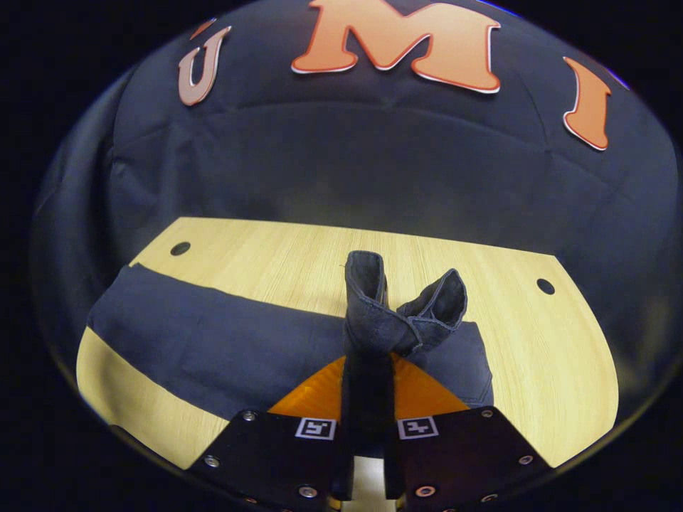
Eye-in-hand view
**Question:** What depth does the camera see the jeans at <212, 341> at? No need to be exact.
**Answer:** 26 cm

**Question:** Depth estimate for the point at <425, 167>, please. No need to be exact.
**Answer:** 37 cm

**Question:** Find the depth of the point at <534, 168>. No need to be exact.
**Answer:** 30 cm

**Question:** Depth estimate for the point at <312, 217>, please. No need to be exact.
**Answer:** 52 cm

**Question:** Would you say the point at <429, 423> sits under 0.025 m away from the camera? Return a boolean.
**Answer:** false

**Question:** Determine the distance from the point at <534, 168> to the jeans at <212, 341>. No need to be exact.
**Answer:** 65 cm

